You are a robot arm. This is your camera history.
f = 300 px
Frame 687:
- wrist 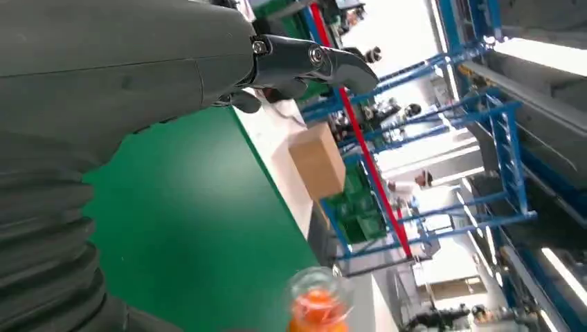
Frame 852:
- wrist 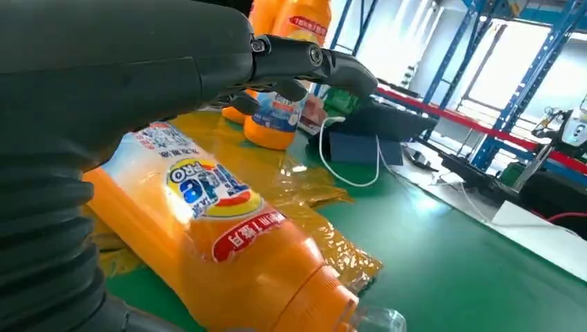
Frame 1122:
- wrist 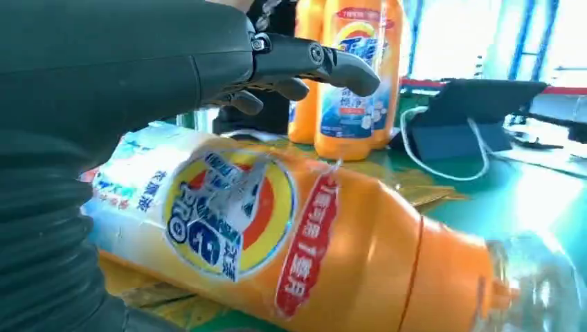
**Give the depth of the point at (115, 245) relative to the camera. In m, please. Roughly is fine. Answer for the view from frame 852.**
0.19

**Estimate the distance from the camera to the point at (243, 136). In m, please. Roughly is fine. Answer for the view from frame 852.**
0.48

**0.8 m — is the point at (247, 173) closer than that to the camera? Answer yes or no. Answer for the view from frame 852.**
yes

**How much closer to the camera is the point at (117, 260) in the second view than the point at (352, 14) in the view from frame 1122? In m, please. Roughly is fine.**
0.21

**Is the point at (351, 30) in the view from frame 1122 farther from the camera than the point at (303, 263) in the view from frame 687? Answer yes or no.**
no

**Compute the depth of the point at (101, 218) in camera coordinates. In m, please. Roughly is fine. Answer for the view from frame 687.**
0.30

